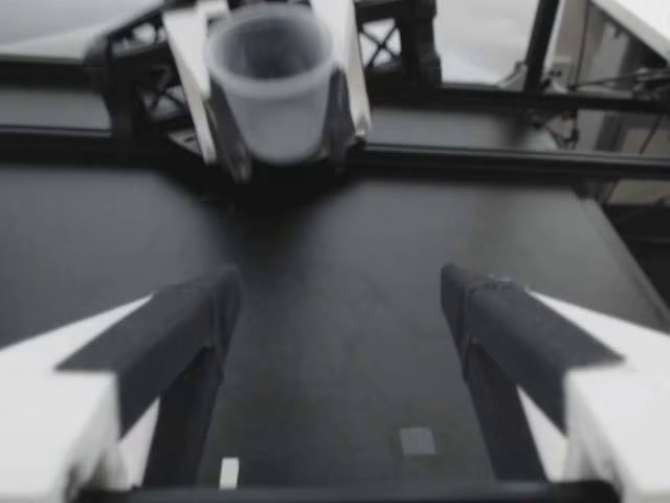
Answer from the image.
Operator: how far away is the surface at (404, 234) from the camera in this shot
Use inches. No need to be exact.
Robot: 21 inches
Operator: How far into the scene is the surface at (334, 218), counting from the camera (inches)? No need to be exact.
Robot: 22 inches
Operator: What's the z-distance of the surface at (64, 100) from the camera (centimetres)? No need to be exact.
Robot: 70 centimetres
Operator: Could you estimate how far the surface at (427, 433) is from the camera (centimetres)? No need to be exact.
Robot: 39 centimetres
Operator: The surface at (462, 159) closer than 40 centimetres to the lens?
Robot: nope
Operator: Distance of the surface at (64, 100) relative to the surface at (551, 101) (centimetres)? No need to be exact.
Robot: 54 centimetres
